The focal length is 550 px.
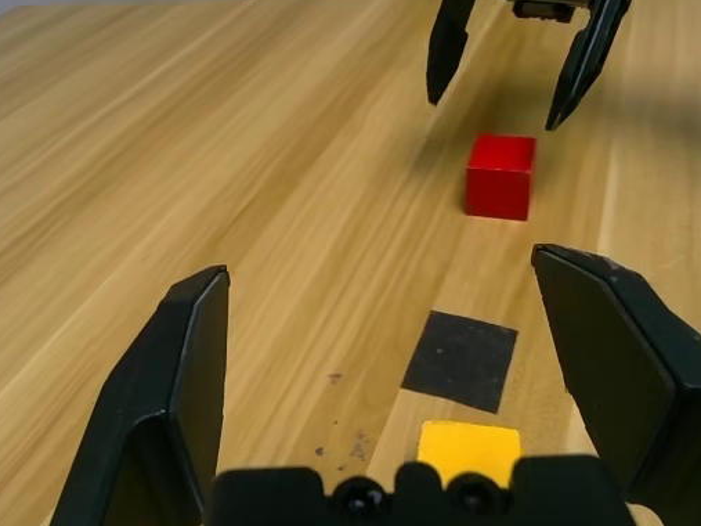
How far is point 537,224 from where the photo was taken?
1.205ft

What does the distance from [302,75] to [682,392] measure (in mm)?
558

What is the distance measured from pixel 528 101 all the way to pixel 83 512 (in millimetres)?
490

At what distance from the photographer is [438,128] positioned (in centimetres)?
47.1

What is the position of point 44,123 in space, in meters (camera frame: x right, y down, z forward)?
(-0.339, -0.155, 0.580)

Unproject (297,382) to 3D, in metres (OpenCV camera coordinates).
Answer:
(-0.029, 0.065, 0.299)

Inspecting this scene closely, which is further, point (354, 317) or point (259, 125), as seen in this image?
point (259, 125)

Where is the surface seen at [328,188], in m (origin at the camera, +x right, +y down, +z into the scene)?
(-0.017, -0.058, 0.428)

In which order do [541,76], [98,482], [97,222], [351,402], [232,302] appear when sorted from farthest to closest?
[541,76] → [97,222] → [232,302] → [351,402] → [98,482]

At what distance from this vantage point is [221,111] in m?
0.545

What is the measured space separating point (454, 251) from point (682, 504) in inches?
11.07

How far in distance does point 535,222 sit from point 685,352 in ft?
0.979

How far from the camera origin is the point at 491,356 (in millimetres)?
297

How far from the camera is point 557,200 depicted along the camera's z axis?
383mm

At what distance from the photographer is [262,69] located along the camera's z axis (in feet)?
1.974

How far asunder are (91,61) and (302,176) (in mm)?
442

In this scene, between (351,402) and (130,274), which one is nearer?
(351,402)

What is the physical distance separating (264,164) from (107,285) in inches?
6.61

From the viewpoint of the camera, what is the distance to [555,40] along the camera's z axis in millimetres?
559

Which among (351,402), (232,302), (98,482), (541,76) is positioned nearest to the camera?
(98,482)

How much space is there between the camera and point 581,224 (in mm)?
362

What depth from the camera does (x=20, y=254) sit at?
41.3cm

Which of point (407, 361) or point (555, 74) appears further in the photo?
point (555, 74)
